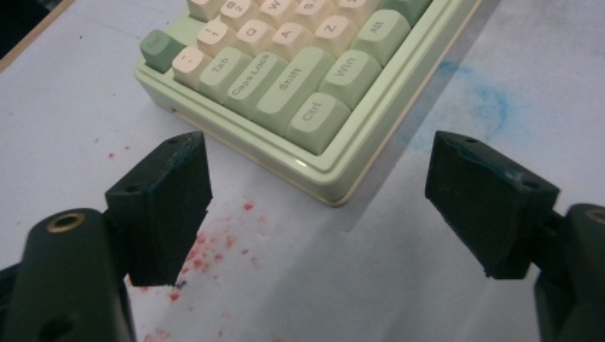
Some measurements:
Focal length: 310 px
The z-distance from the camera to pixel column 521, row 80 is 12.7 cm.
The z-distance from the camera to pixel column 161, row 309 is 13.4 cm.
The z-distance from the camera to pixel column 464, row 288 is 10.2 cm.
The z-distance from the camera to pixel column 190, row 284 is 13.5 cm.
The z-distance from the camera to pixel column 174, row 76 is 15.6 cm.
